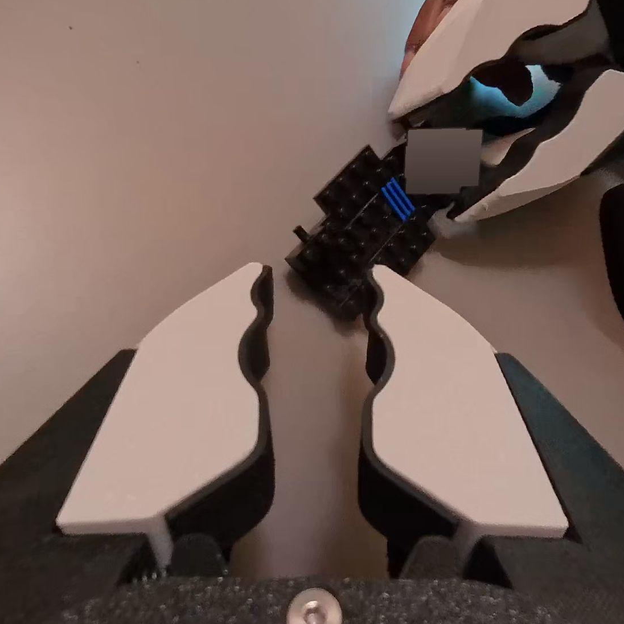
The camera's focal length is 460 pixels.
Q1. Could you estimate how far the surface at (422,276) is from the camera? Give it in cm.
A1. 20.0 centimeters from the camera.

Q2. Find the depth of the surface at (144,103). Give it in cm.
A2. Depth: 16.6 centimeters.

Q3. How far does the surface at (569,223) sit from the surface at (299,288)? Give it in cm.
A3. Somewhere around 18.8 centimeters.

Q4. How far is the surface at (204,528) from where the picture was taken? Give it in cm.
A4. It's 6.7 centimeters away.

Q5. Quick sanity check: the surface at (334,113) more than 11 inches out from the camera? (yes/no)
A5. no

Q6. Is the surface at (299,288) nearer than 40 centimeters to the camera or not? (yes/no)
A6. yes

